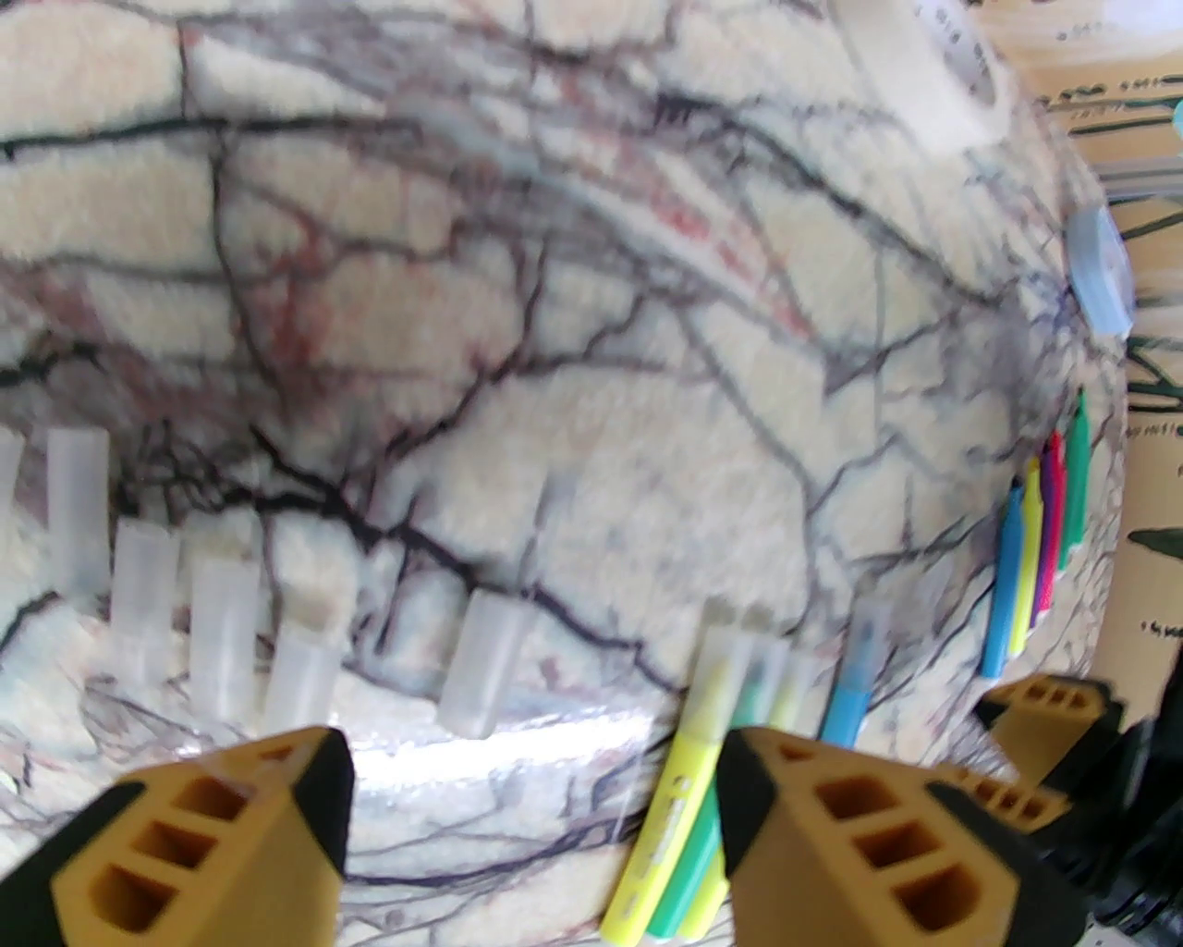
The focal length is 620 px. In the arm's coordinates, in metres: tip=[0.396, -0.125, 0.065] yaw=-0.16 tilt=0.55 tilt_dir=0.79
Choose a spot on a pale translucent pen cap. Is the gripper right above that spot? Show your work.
Pale translucent pen cap: pixel (224, 613)
Where the gripper would land: (426, 635)
Error right in the picture ≈ -0.048 m
Error up in the picture ≈ 0.008 m
Picture right, in the arm's axes = (cos(yaw), sin(yaw)) = (cos(-0.16), sin(-0.16)) = (0.987, -0.159)
Picture up, in the arm's axes = (-sin(yaw), cos(yaw)) = (0.159, 0.987)
Move = error right · picture right + error up · picture up = -0.048 · (0.987, -0.159) + 0.008 · (0.159, 0.987) = (-0.046, 0.016) m
New position = tip + move = (0.396, -0.125) + (-0.046, 0.016) = (0.350, -0.109) m
Length of the move = √((-0.046)² + 0.016²) = 0.049 m
Lined up (within 0.02 m)? 0.049 ≥ 0.02, so no
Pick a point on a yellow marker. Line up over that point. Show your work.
Yellow marker: pixel (1032, 504)
Where the gripper would land: (426, 635)
Error right in the picture ≈ 0.328 m
Error up in the picture ≈ 0.013 m
Picture right, in the arm's axes = (cos(yaw), sin(yaw)) = (cos(-0.16), sin(-0.16)) = (0.987, -0.159)
Picture up, in the arm's axes = (-sin(yaw), cos(yaw)) = (0.159, 0.987)
Move = error right · picture right + error up · picture up = 0.328 · (0.987, -0.159) + 0.013 · (0.159, 0.987) = (0.326, -0.039) m
New position = tip + move = (0.396, -0.125) + (0.326, -0.039) = (0.722, -0.164) m
Length of the move = √(0.326² + (-0.039)²) = 0.328 m
Lined up before the move (within 0.02 m)? 0.328 ≥ 0.02, so no
